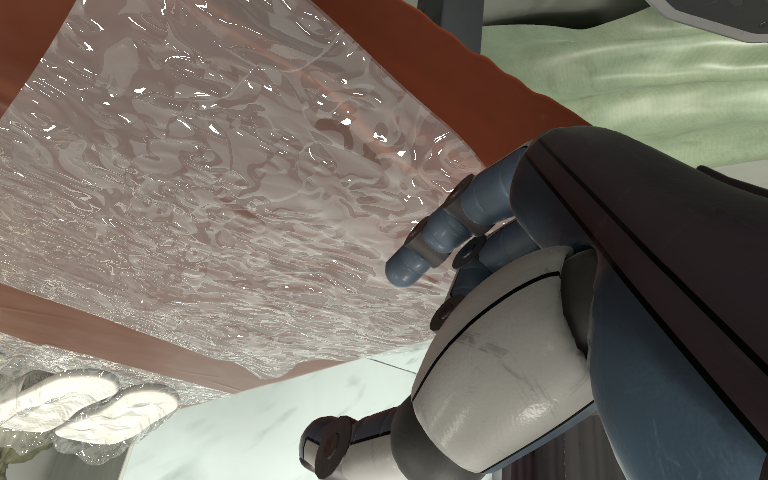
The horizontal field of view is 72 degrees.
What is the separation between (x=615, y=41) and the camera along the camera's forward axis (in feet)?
2.917

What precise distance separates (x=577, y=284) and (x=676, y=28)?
2.938 feet

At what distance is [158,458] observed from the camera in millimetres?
1202

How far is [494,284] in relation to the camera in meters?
0.082

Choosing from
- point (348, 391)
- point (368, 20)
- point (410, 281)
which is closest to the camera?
point (410, 281)

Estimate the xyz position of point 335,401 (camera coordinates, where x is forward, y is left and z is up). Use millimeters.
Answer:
(1495, 136, -453)

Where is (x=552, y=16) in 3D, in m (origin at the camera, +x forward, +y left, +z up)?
(0.868, -0.275, 0.364)

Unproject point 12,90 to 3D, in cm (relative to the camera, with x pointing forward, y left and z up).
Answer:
(22.6, 15.8, 6.4)

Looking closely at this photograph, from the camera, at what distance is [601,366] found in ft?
0.218

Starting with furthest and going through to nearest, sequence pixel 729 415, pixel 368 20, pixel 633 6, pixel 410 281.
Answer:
pixel 633 6 > pixel 368 20 > pixel 410 281 > pixel 729 415

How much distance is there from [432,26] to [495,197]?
0.453ft

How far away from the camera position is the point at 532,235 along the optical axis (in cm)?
9.9

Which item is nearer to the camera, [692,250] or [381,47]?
[692,250]

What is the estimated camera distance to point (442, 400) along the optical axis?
0.277ft

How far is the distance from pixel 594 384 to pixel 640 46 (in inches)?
38.27

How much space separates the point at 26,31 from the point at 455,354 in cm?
20.7

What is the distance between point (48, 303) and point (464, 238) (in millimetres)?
499

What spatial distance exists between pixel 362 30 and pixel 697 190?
0.165 meters

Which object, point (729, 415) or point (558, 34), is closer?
point (729, 415)

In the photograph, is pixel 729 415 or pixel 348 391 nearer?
pixel 729 415

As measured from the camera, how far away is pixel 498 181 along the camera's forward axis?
129mm

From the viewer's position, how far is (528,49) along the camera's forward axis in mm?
924

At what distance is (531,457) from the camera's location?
5.696 feet
